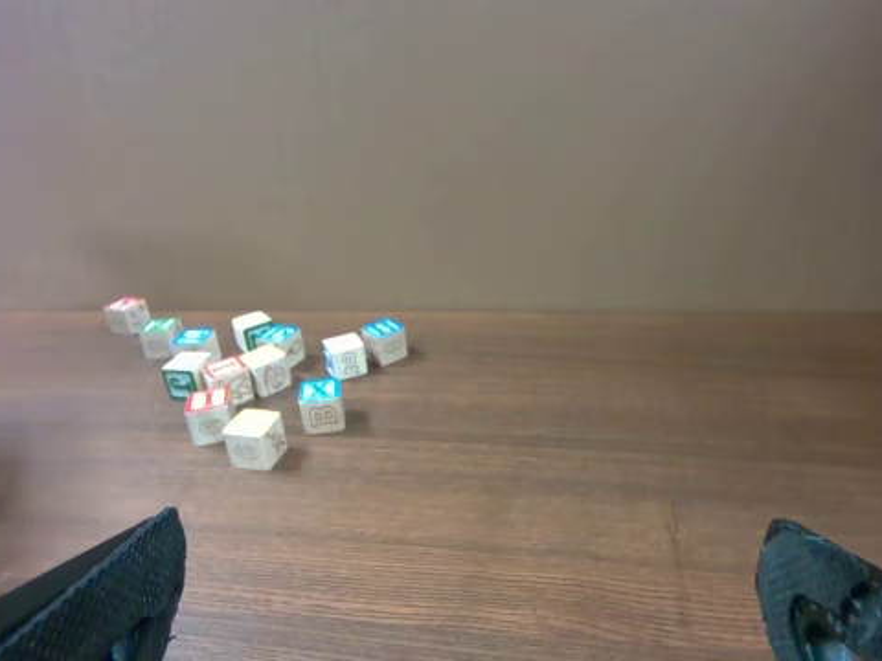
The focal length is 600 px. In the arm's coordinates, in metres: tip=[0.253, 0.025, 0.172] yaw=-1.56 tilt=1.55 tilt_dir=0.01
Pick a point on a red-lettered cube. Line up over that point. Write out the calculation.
Red-lettered cube: at (210, 403)
Where the gripper would land: below the image
Gap right in the image ≈ -0.201 m
Gap up in the image ≈ 0.301 m
Image right, in the arm's axes = (cos(yaw), sin(yaw)) = (cos(-1.56), sin(-1.56)) = (0.011, -1.000)
Image up, in the arm's axes = (-sin(yaw), cos(yaw)) = (1.000, 0.011)
Move = gap right × image right + gap up × image up = -0.201 × (0.011, -1.000) + 0.301 × (1.000, 0.011) = (0.299, 0.204) m
Target = tip + move = (0.253, 0.025) + (0.299, 0.204) = (0.552, 0.229) m
Length of the move = √(0.299² + 0.204²) = 0.362 m
Lined up already (within 0.02 m)? 0.362 ≥ 0.02, so no
